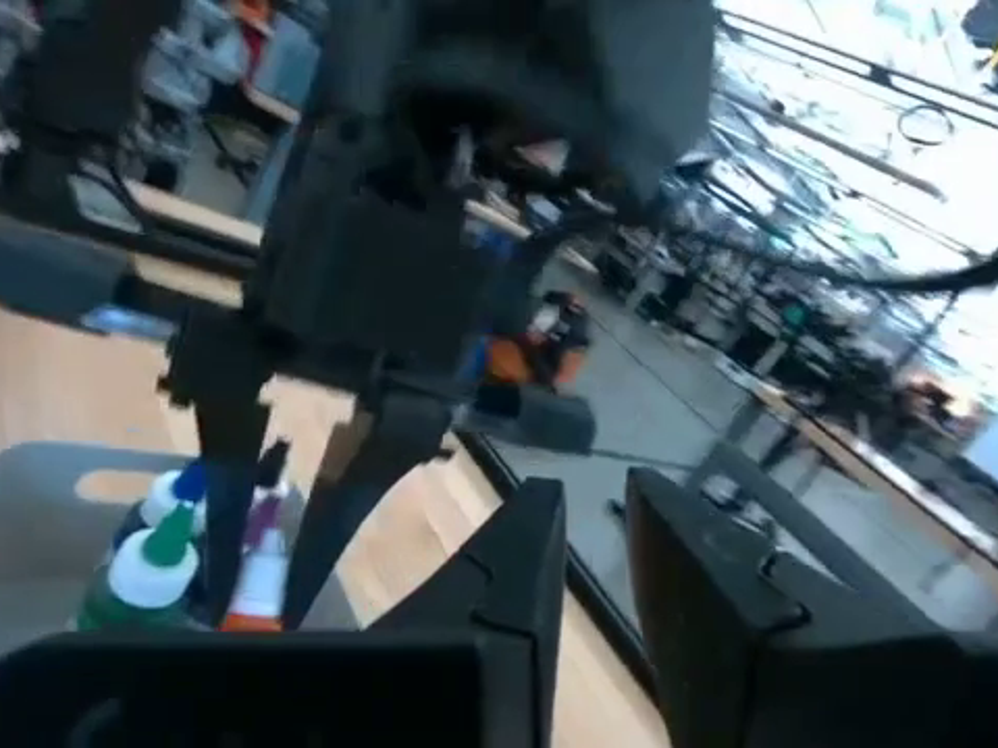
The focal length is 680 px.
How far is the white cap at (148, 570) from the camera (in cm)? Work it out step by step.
Actual span ≈ 2.8 cm
Opposite edges: (115, 557), (188, 586)
Apparent span = sqrt((188 - 115)^2 + (586 - 557)^2) = 79 px
Distance = focal length * actual span / apparent span = 680 * 2.8 / 79 = 24.1 cm
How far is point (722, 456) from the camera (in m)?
2.976
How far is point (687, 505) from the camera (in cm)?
8.9
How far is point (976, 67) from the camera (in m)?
3.608
